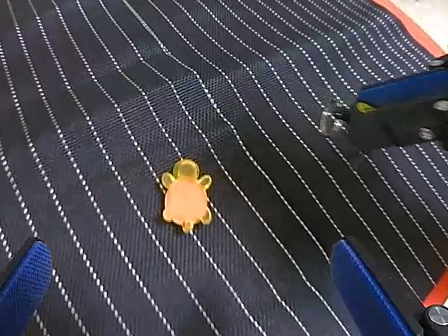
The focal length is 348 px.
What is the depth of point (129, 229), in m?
0.190
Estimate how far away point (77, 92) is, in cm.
23.3
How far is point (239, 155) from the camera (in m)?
0.222
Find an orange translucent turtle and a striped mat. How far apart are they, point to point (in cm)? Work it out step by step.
Orange translucent turtle: at (185, 197), depth ≈ 19.2 cm
Striped mat: at (73, 103), depth ≈ 22.5 cm
Gap across the image ≈ 9.5 cm
Depth gap = 22.5 - 19.2 = 3.3 cm
Straight-line distance = √(gap across the image² + depth gap²) = √(9.5² + 3.3²) = 10.1 cm
